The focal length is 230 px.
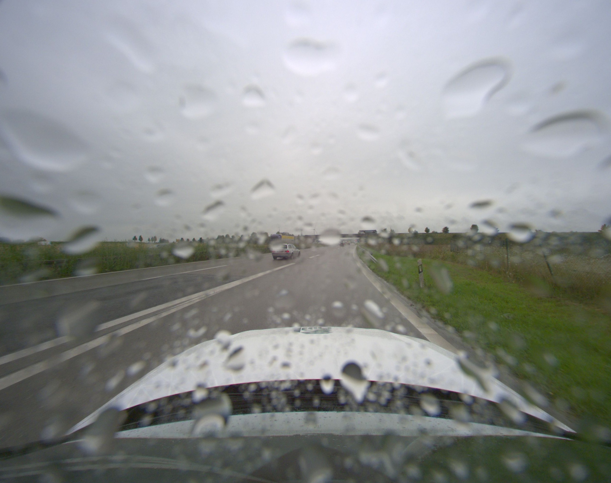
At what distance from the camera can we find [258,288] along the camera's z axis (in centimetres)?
740

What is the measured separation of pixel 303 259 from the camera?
19783 mm

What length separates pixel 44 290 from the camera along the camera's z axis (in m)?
7.09

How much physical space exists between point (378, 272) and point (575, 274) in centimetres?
648

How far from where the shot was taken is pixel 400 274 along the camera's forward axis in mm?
10640

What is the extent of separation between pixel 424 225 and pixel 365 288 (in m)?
2.78

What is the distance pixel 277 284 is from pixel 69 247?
38.2 feet

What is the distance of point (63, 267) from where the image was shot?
401 inches

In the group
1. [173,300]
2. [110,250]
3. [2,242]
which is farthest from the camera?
[110,250]

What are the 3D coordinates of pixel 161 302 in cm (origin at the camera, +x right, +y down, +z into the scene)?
(-361, 151, 558)

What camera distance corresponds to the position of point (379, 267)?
43.0 feet

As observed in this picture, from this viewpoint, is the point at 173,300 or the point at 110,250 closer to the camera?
the point at 173,300

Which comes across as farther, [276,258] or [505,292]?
[276,258]

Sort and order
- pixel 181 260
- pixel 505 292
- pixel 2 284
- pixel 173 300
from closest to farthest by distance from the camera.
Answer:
1. pixel 173 300
2. pixel 505 292
3. pixel 2 284
4. pixel 181 260

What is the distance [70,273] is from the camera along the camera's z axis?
34.0 ft

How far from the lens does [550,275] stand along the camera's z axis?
754cm

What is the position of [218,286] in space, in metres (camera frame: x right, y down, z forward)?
(-3.05, 1.52, 7.64)

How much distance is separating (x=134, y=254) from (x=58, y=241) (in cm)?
309

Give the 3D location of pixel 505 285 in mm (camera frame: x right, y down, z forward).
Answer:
(7418, 1679, 8645)

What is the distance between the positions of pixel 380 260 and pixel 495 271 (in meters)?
7.40

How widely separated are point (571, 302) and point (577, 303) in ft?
0.68

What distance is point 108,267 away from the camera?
11.9 meters

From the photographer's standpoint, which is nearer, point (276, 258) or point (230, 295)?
point (230, 295)
